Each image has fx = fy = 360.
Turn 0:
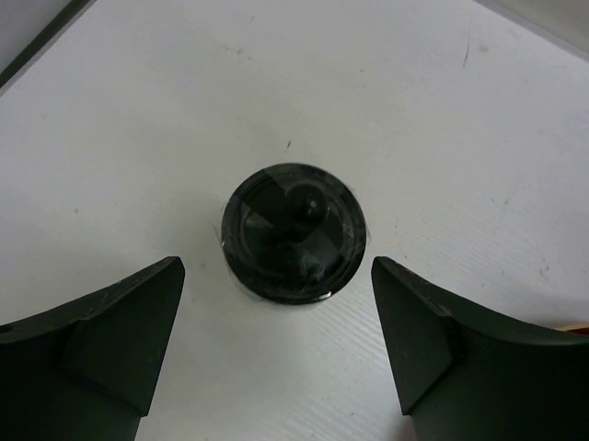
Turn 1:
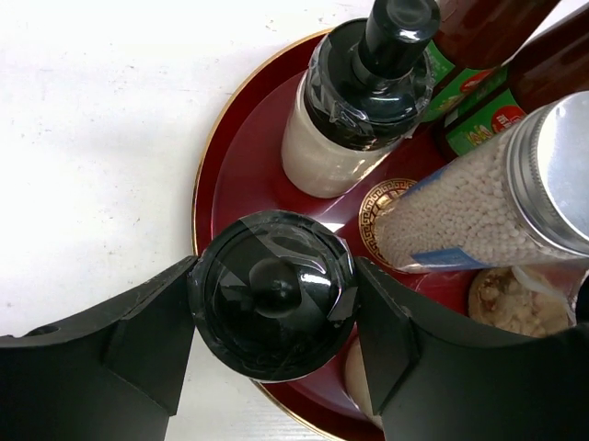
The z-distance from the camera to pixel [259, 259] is 0.124 metres.
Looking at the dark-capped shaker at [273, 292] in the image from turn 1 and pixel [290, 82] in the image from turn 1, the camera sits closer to the dark-capped shaker at [273, 292] in the image from turn 1.
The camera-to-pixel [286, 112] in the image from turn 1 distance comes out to 0.270 metres.
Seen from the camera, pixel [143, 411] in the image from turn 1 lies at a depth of 0.090 metres.
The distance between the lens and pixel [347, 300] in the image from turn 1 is 0.126 metres.
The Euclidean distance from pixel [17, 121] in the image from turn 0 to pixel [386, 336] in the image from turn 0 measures 0.297 metres.
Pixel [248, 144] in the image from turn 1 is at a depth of 0.261 metres.
